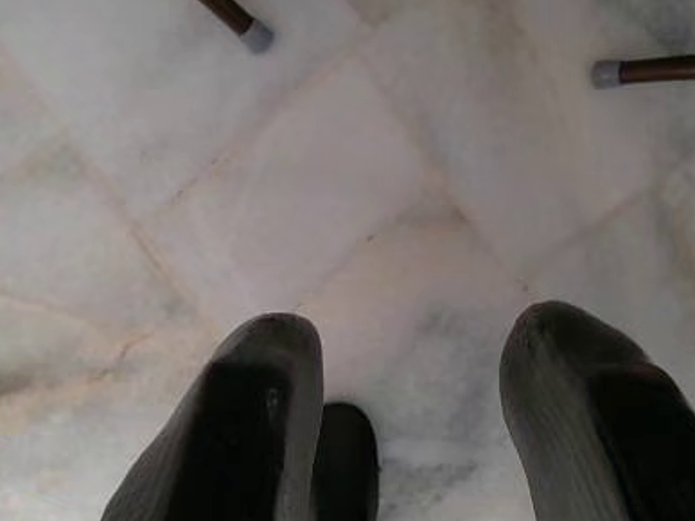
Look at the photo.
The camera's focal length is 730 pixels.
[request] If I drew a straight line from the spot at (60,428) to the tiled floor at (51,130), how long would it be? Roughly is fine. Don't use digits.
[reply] two hundred seventy-three millimetres
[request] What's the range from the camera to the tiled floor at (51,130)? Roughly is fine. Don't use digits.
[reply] six hundred eighty-nine millimetres
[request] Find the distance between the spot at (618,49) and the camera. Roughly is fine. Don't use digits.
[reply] seven hundred forty-one millimetres
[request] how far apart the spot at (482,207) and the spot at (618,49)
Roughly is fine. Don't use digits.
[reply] two hundred twenty millimetres
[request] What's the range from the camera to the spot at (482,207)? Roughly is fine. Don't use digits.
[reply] seven hundred four millimetres
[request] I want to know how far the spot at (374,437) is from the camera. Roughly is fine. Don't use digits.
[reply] six hundred seventy millimetres
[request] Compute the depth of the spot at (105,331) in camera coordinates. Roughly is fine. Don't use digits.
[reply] six hundred sixty-eight millimetres
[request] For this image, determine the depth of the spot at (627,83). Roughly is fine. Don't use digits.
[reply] seven hundred nine millimetres
